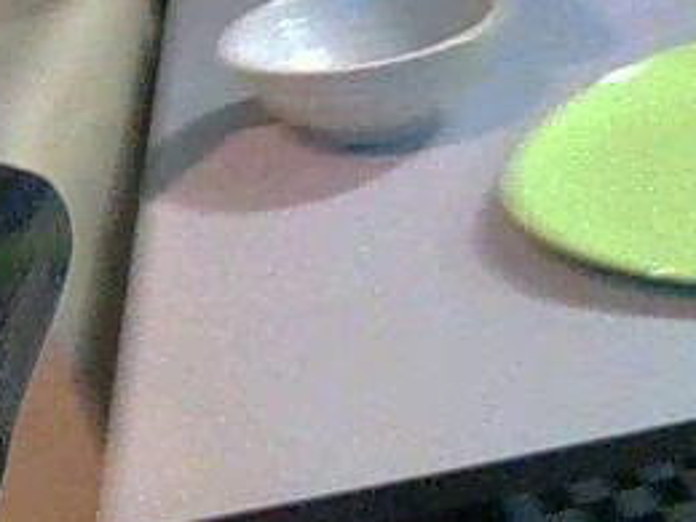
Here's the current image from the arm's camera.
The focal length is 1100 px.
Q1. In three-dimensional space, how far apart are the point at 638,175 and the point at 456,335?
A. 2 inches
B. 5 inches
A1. B

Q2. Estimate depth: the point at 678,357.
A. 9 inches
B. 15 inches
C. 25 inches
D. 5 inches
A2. B

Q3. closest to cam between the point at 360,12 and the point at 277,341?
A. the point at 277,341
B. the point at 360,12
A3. A

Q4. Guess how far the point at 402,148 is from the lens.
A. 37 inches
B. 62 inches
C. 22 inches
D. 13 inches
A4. C

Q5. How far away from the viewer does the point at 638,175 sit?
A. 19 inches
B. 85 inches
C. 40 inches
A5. A

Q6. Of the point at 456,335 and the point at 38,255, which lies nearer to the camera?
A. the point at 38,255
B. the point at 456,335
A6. A

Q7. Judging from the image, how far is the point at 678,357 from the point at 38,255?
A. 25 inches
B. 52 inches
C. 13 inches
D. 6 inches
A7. C

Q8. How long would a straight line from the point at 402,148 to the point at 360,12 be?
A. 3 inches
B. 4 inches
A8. B

